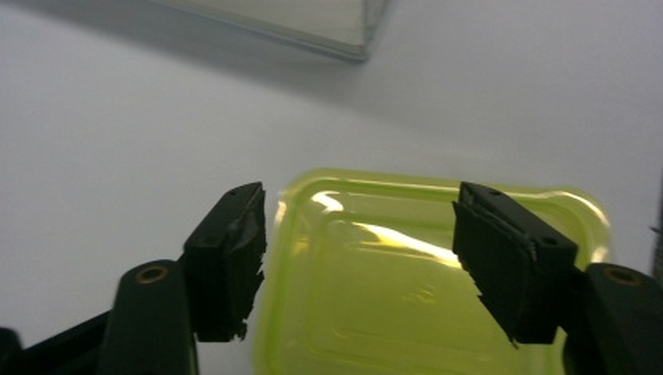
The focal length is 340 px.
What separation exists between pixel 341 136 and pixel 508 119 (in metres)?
0.114

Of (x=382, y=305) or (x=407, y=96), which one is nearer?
(x=382, y=305)

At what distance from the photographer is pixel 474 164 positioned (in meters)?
0.222

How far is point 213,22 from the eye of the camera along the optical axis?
0.282m

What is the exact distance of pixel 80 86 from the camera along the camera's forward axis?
0.911ft

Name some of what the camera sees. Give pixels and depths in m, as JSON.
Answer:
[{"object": "translucent lime-green container", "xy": [407, 282], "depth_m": 0.204}]

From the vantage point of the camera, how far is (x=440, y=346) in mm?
191

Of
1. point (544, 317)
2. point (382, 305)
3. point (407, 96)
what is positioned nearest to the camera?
point (544, 317)

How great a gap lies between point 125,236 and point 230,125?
10.6 centimetres

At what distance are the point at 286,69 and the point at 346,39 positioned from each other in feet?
0.165

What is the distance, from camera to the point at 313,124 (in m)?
0.243

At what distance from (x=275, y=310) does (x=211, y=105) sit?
0.516ft

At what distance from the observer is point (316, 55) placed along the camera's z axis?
10.26 inches

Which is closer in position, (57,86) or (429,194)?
(429,194)

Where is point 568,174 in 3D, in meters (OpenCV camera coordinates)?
(0.150, -0.008, 0.213)

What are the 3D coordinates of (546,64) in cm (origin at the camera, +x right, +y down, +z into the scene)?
(15.2, -8.6, 23.8)

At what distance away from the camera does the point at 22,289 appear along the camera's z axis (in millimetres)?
229

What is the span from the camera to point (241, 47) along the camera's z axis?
0.271 m
